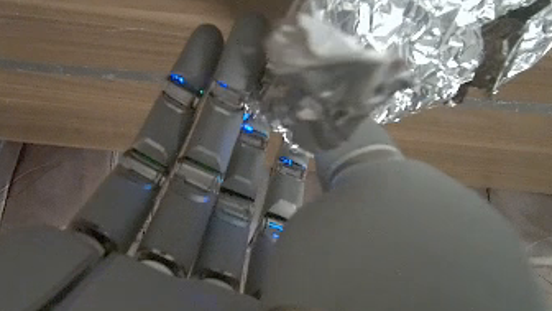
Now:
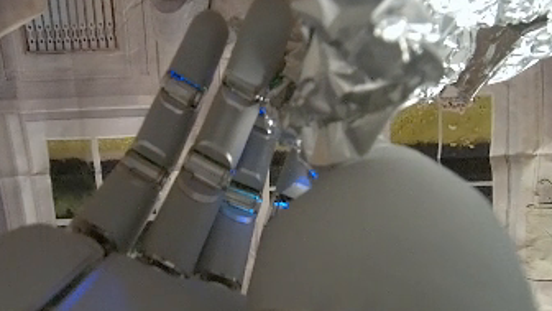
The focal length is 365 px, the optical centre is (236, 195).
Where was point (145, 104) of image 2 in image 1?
hidden
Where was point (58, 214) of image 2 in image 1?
out of view
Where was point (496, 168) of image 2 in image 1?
out of view
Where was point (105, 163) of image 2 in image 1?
out of view
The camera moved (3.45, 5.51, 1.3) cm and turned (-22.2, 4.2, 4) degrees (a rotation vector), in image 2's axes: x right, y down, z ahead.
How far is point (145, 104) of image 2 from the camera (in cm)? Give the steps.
Match in image 1: hidden, so can't triangulate
Estimated depth: about 56.0 cm
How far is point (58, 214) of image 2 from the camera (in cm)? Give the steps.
Match in image 1: out of view, so can't triangulate
Estimated depth: about 59.6 cm
